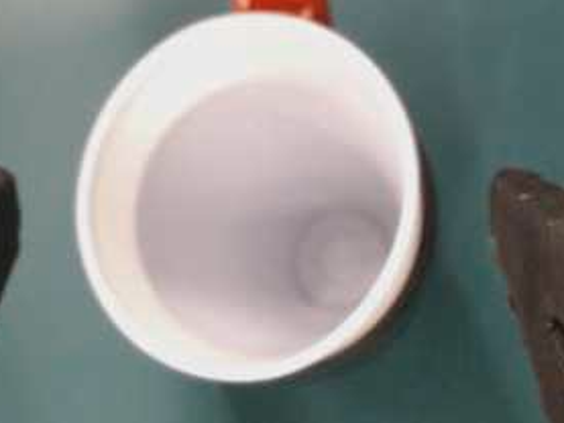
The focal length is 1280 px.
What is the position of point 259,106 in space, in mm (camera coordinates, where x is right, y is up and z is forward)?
(-5, 26, 312)

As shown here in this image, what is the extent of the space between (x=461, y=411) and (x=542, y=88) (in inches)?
3.72

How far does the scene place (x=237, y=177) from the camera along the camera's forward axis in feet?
1.069

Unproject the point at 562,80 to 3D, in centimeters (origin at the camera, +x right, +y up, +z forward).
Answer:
(8.0, 3.7, 36.1)

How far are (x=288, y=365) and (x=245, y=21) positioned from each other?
0.252 ft

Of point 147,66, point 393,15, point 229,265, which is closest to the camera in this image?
point 147,66

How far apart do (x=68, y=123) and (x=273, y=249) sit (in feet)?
0.250

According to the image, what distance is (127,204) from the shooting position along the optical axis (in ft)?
0.983

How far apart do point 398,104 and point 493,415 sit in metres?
0.118

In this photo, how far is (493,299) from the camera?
352 mm

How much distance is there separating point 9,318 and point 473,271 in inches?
5.17

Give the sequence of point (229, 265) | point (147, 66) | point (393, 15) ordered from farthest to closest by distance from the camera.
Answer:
point (393, 15) → point (229, 265) → point (147, 66)

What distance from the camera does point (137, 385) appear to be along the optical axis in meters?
0.357

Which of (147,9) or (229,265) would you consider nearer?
(229,265)

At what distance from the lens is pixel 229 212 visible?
0.329 meters

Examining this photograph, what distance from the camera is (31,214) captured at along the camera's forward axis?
1.210 ft

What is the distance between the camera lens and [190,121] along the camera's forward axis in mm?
308

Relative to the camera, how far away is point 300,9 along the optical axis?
30.5 centimetres

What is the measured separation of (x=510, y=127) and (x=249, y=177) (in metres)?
0.081

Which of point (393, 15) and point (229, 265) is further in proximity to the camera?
point (393, 15)

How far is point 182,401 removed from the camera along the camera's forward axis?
13.96 inches

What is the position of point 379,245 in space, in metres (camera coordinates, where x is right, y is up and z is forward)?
(0.026, -0.009, 0.343)
